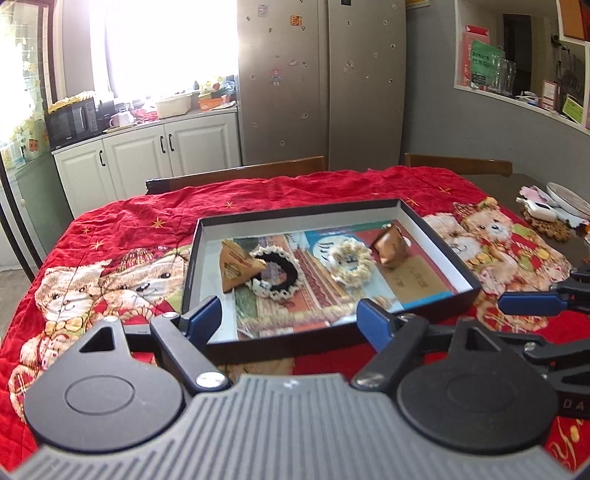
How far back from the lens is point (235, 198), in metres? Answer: 0.501 m
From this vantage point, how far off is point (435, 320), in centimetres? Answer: 25.6 cm
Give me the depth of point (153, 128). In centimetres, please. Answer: 144.0 cm
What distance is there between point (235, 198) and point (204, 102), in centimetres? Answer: 141.6 cm
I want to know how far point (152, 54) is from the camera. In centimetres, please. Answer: 152.4 cm
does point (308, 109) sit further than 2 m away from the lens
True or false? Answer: false
